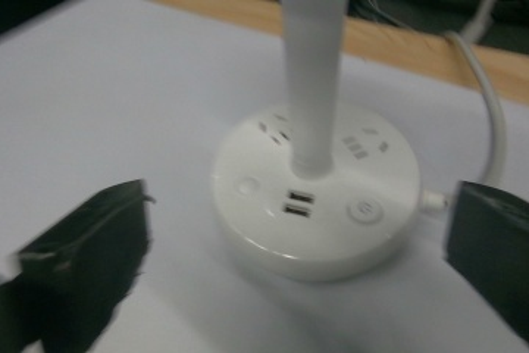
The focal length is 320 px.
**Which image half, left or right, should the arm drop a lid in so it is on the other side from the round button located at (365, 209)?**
left

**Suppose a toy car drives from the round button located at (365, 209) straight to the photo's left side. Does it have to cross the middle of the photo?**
yes

